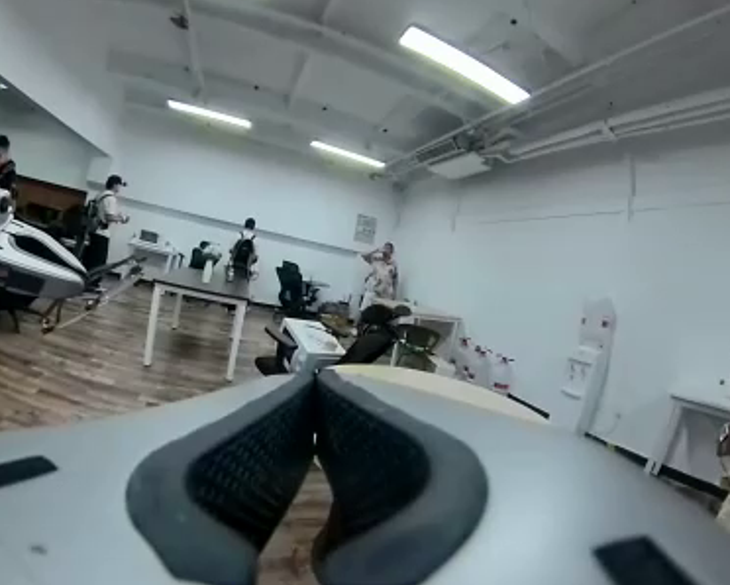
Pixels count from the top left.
Does the camera see point <77, 360> from a shorter distance than point <52, 161>?
Answer: yes
Depth of point <314, 281> from the viewer?
Answer: 17.1 ft
How far away from the viewer does point <108, 10> sit?
Answer: 5.1 ft
Judging from the image, how far is point <314, 281> from point <218, 169>?
Answer: 8.5 ft
For this image, determine the depth of point <218, 169>.
Answer: 14.2 ft
Distance of point <532, 379> from the lens?
Answer: 10.0 ft
What's the z-distance of point <483, 279> from the camera?
Answer: 12.6 ft
